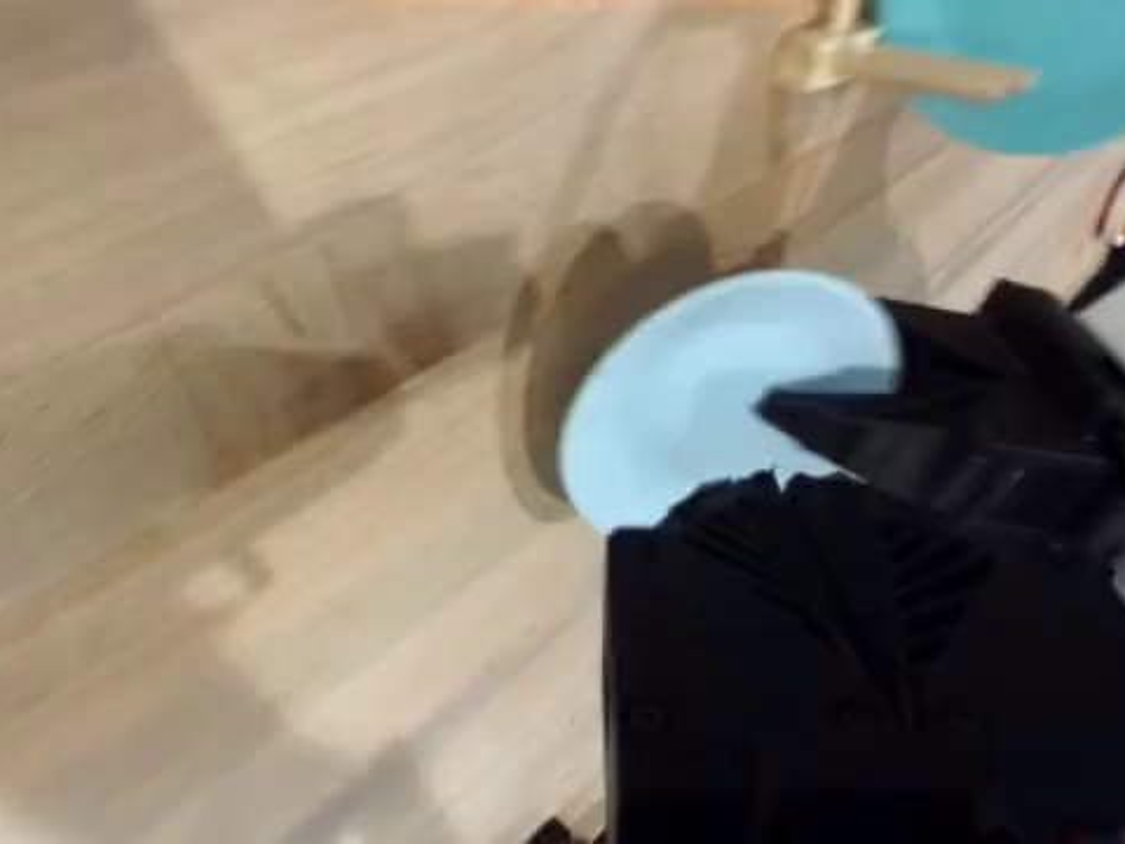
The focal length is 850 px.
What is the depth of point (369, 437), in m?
0.227
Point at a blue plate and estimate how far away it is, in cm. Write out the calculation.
Location: (664, 430)
Edge pixels: (560, 439), (896, 342)
Apparent span = √((896 - 560)² + (439 - 342)²) = 350 px
True span ≈ 11.2 cm
Depth = focal length · true span / apparent span = 850 · 11.2 / 350 = 27.2 cm
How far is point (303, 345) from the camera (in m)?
0.198
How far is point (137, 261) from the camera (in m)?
0.160
